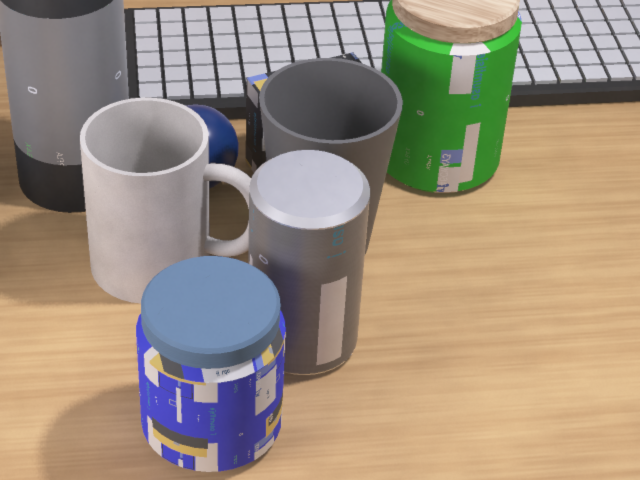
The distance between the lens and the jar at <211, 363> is 73.9 centimetres.
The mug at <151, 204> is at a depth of 84.1 centimetres.
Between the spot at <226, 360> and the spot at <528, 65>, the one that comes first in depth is the spot at <226, 360>.
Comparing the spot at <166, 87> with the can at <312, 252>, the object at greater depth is the spot at <166, 87>.
